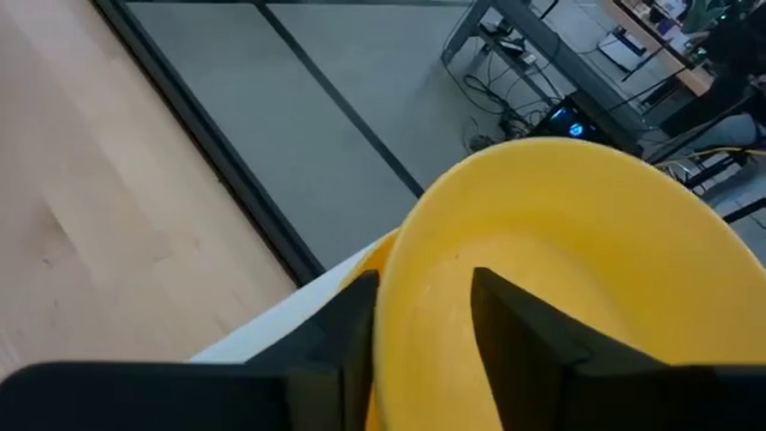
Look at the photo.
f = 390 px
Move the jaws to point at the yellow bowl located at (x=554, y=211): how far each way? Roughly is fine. In the wrist camera view, aligning the jaws with the yellow bowl located at (x=554, y=211) takes a move of 5 centimeters right and 1 centimeter up.
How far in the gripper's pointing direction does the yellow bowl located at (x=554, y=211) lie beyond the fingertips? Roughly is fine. The yellow bowl located at (x=554, y=211) lies ahead of the gripper tips, along the gripper axis, by 3 centimeters.
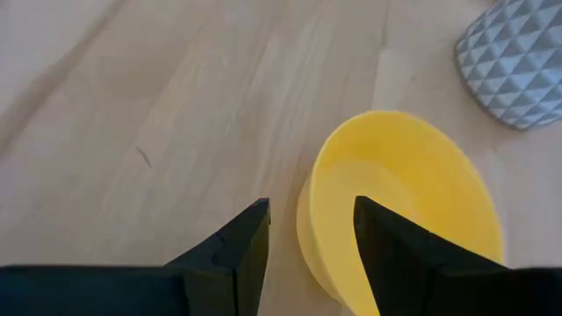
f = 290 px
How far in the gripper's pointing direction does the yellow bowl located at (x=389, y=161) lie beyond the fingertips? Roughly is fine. The yellow bowl located at (x=389, y=161) lies ahead of the gripper tips, along the gripper axis, by 9 centimeters.
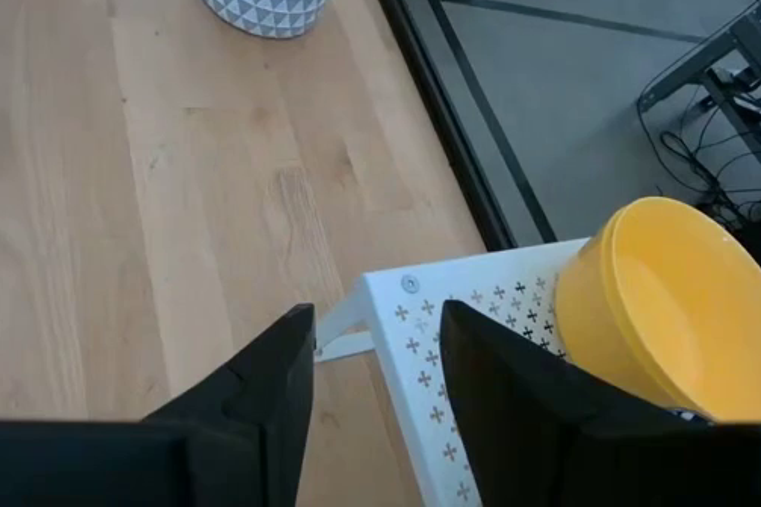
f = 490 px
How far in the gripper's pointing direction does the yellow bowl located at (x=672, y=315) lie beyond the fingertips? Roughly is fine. The yellow bowl located at (x=672, y=315) lies ahead of the gripper tips, along the gripper axis, by 16 centimeters.
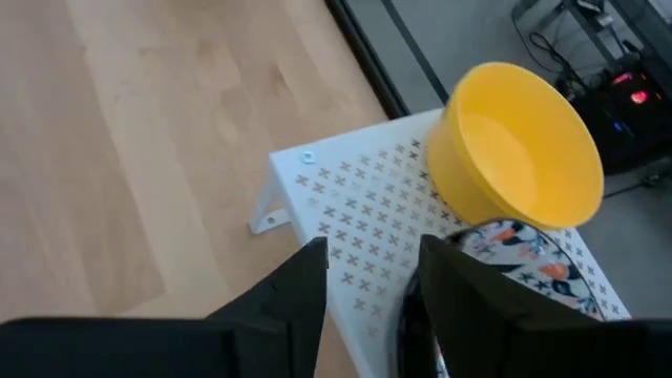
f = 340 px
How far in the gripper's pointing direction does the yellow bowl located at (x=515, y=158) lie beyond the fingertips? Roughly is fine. The yellow bowl located at (x=515, y=158) lies ahead of the gripper tips, along the gripper axis, by 16 centimeters.
